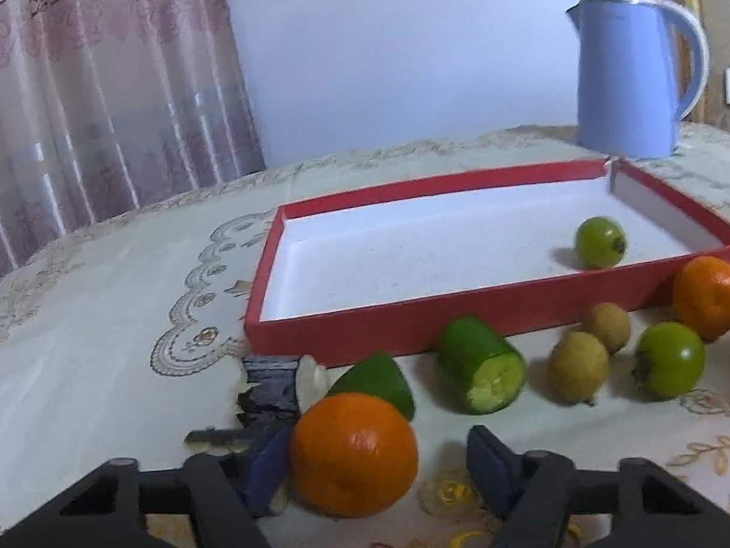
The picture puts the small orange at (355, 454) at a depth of 12.8cm.
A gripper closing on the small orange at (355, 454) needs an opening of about 4.1cm.
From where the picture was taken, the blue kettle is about 46.8cm away.
